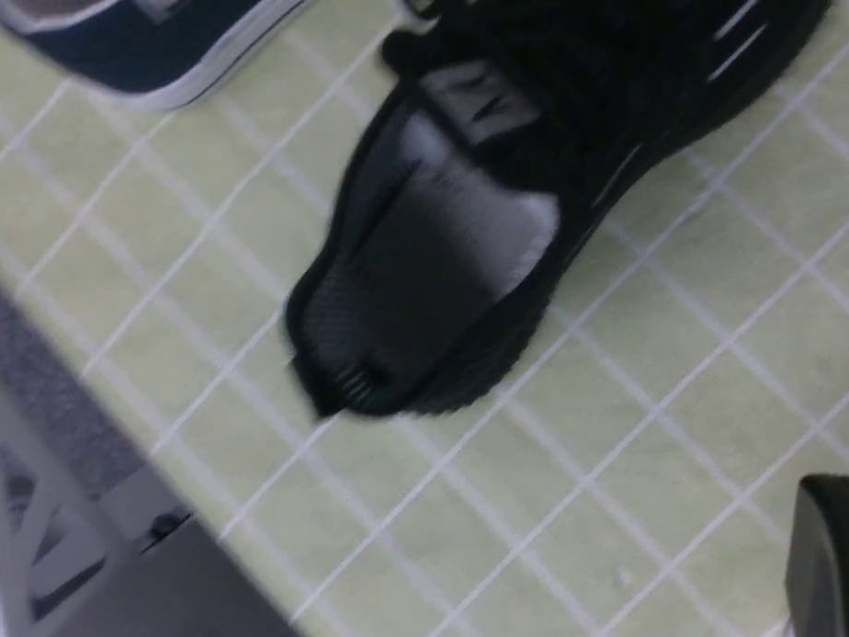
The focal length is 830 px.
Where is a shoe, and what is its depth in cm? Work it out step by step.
Pixel: (556, 90)
Edges: (388, 36), (596, 227)
Size in pixels = √((596 - 388)² + (227 - 36)²) = 282 px
True size ≈ 8.6 cm
Depth = focal length · true size / size in pixels = 830 · 8.6 / 282 = 25.3 cm
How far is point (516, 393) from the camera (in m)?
0.350
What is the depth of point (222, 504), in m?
0.373
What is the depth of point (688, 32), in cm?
26.8
